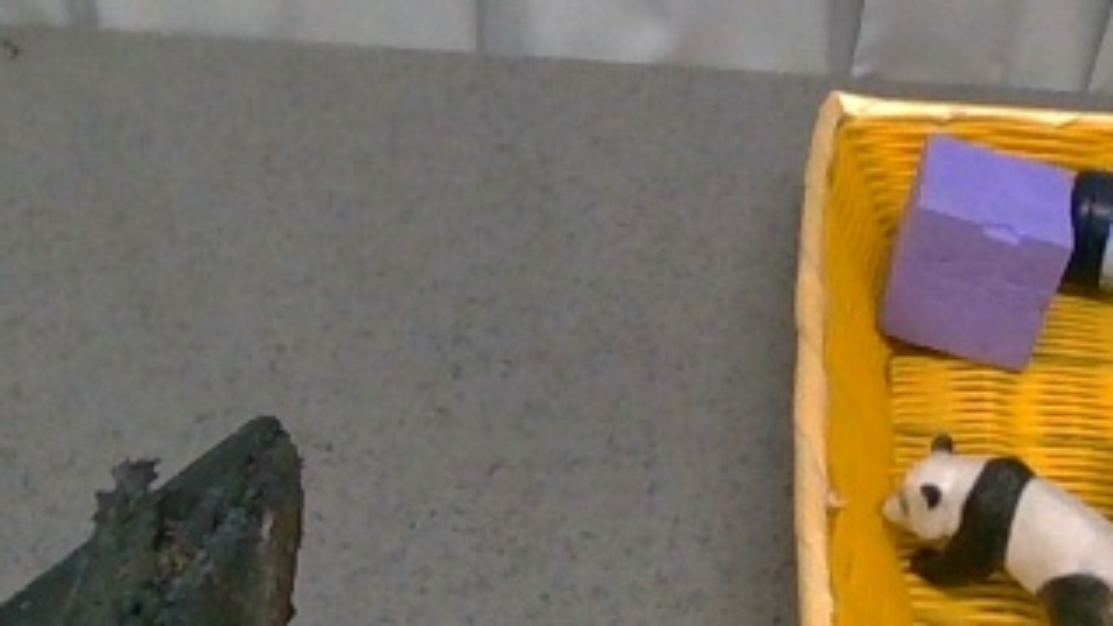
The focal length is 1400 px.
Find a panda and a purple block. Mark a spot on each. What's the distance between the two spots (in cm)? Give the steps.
Panda: at (981, 512), depth ≈ 42.5 cm
Purple block: at (981, 246), depth ≈ 50.9 cm
Difference in the image plane ≈ 8.0 cm
Depth difference = 50.9 - 42.5 = 8.4 cm
Total distance = √(difference in the image plane² + depth difference²) = √(8.0² + 8.4²) = 11.6 cm
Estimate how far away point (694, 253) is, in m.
0.605
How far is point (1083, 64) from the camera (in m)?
0.747
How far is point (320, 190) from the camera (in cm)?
63.2
